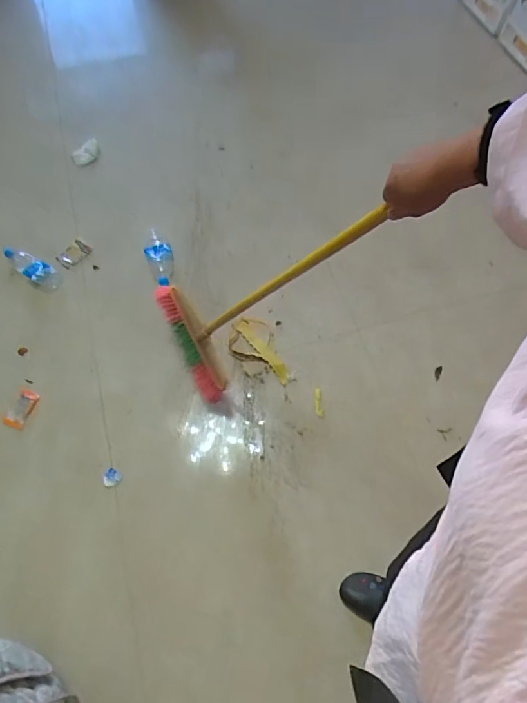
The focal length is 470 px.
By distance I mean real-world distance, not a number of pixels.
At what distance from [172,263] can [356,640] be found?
1296 millimetres

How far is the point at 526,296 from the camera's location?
1.552 meters

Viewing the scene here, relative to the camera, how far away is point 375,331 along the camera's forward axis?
4.933 ft

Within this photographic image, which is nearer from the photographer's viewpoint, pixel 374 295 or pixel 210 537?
pixel 210 537

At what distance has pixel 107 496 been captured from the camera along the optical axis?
4.252 ft

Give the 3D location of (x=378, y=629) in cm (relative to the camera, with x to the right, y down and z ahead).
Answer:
(10.7, 25.9, 43.7)

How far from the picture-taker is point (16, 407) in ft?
4.581

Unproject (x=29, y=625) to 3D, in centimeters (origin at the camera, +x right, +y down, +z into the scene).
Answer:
(-56.2, 66.0, 112.6)

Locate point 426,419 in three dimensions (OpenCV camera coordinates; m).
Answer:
(0.487, 0.203, 1.395)

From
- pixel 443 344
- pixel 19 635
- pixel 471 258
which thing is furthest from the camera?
pixel 471 258

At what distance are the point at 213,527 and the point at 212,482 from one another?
12.2 centimetres

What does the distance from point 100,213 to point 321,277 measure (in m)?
0.975

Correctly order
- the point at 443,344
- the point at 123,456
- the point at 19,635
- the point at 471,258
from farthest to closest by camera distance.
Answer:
the point at 471,258
the point at 443,344
the point at 123,456
the point at 19,635

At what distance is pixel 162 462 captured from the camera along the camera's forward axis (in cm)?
135.6

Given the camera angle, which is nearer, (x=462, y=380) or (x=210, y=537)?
(x=210, y=537)

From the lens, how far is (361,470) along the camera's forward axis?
4.387ft

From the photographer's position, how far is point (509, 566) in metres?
0.197

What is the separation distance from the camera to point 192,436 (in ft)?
4.575

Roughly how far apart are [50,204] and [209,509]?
4.496 ft

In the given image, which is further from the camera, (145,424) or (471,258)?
(471,258)

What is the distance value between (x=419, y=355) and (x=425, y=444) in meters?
0.283

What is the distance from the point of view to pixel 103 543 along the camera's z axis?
123.4cm

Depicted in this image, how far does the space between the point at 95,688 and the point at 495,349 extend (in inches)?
56.40
